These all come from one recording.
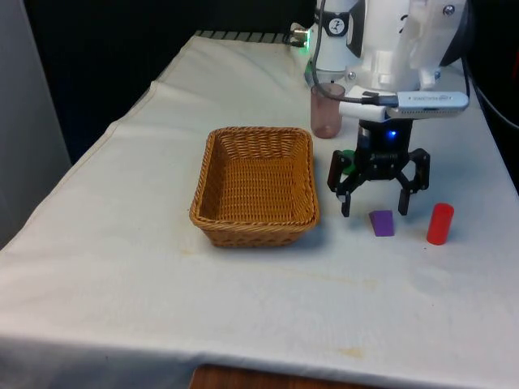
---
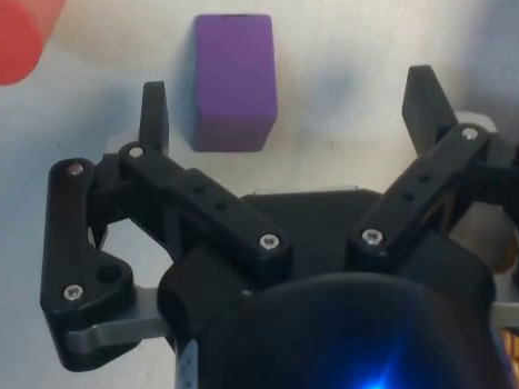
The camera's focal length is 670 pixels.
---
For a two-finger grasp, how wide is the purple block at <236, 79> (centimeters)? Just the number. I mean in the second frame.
2.9

